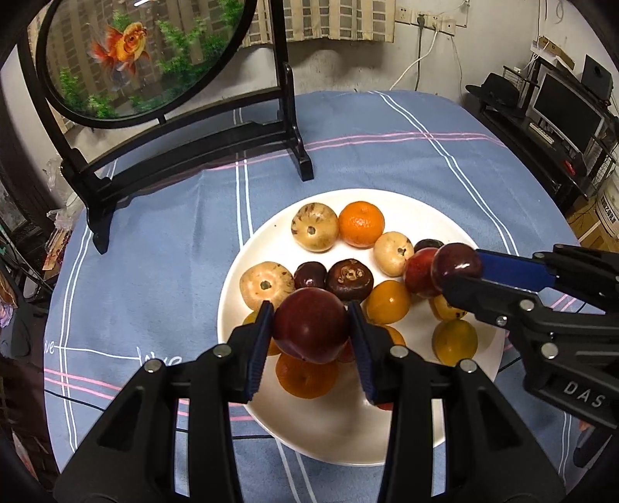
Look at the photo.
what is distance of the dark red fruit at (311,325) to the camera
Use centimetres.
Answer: 10.0
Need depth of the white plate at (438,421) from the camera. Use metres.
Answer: 0.127
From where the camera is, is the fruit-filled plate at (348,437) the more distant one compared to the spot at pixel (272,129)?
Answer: No.
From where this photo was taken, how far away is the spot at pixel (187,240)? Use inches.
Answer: 10.0
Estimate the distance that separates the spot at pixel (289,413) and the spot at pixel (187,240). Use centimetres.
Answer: 21.4
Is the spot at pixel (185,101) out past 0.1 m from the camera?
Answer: Yes.
